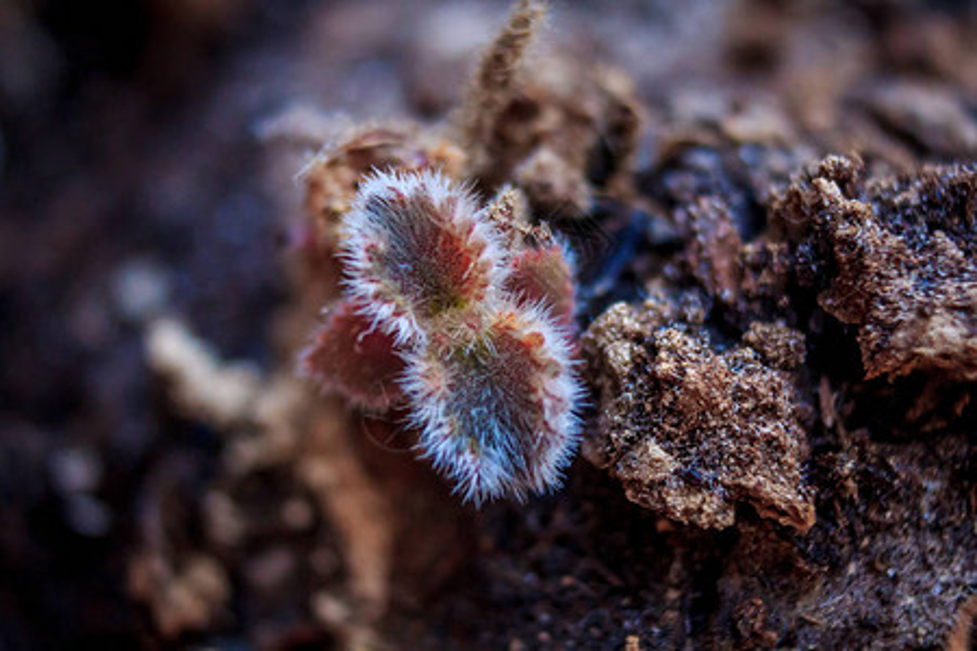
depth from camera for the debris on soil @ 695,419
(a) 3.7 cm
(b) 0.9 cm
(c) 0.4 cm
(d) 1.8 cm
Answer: a
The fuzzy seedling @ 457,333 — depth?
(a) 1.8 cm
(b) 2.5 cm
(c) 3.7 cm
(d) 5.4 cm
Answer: c
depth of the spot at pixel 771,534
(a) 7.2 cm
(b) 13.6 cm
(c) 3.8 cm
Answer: c
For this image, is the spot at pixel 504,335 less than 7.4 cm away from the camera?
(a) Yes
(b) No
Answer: a
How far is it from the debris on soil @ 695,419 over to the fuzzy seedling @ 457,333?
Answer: 0.9 cm
